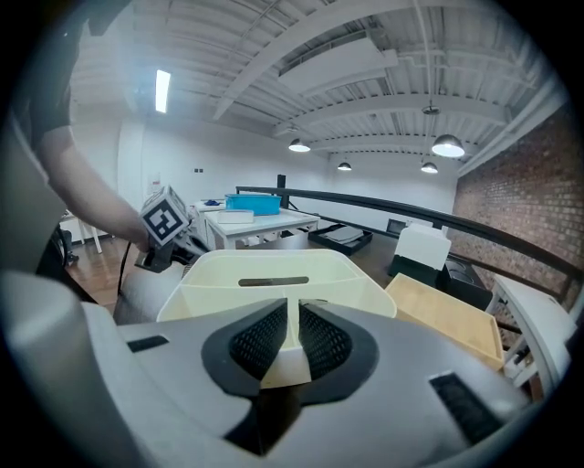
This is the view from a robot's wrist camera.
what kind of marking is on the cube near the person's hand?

a black and white square fiducial marker

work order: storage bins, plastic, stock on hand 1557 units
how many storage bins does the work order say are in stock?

the work order lists 1557 units in stock.

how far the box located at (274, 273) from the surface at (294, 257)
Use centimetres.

4.3 cm.

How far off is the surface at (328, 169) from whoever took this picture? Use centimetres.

552.0 cm.

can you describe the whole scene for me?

it's a fisheye view of a bright room with a white beamed ceiling, hanging lamps and a brick wall on the right. a gripper is in front at a pale compartment tray, and a person's arm reaches in on the left. white tables, a blue bin and a long black rail are further back.

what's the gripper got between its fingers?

part of a cream plastic tray

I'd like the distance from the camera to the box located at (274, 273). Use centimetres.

22.0 cm.

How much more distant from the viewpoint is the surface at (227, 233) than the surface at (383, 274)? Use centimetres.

27.5 cm.

